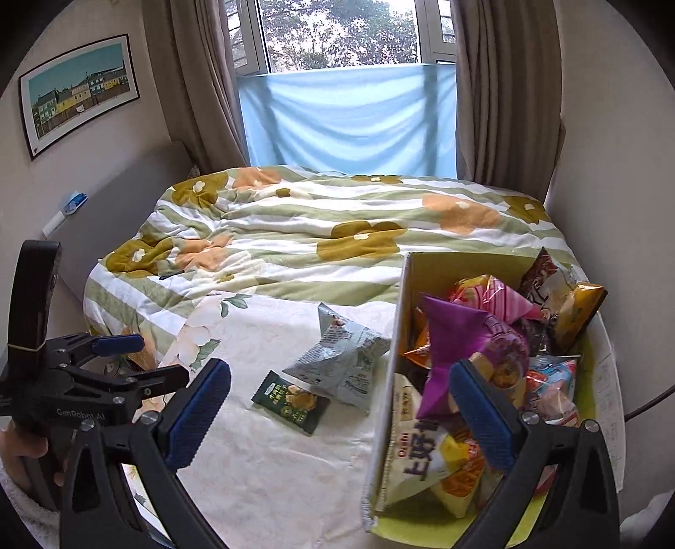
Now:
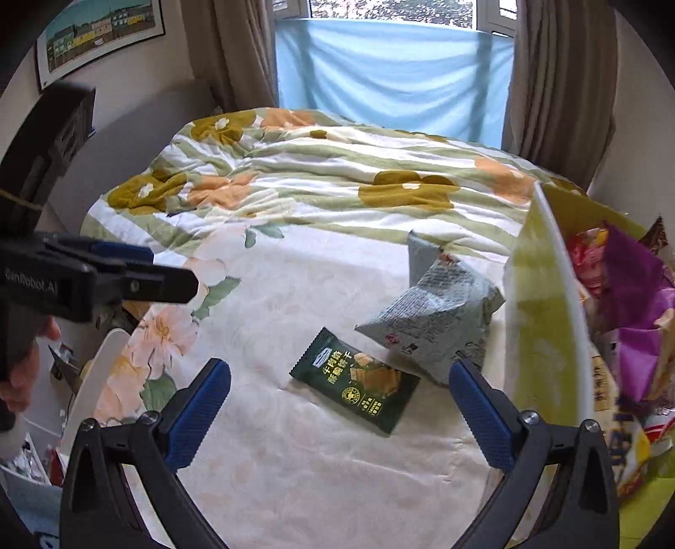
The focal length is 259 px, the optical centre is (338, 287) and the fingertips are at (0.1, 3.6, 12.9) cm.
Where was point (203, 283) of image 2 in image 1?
[195, 344]
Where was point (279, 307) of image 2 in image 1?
[243, 358]
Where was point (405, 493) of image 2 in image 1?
[324, 472]
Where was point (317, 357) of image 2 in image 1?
[267, 389]
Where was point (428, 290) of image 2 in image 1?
[323, 345]
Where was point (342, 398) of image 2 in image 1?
[281, 413]
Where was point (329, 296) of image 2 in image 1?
[275, 349]
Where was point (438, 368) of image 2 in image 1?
[338, 393]
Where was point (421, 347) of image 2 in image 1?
[323, 380]
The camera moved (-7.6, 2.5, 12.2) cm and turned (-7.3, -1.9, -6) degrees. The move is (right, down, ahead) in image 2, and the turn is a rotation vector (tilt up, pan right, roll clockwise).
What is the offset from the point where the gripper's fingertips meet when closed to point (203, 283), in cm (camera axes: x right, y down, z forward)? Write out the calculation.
In image 1: (195, 344)
Lens distortion: too large to triangulate
Depth ≈ 25.7 cm
Right of the camera ≈ -14.8 cm
Down from the camera ≈ -0.5 cm
Offset = (right, down, depth) - fingertips = (-14.8, -0.5, 25.7) - (0.1, 3.6, 12.9) = (-14.9, -4.1, 12.8) cm
Would closing now pinch that exact spot? no
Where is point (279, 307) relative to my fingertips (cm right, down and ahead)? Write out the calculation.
In image 1: (243, 358)
Lens distortion: too large to triangulate
Depth ≈ 23.5 cm
Right of the camera = (x - centre x) * depth / focal length = (279 - 338) * 23.5 / 259 = -5.4 cm
Down from the camera = (y - centre y) * depth / focal length = (307 - 287) * 23.5 / 259 = 1.8 cm
Offset = (right, down, depth) - fingertips = (-5.4, 1.8, 23.5) - (0.1, 3.6, 12.9) = (-5.5, -1.8, 10.6) cm
Would closing now pinch that exact spot? no
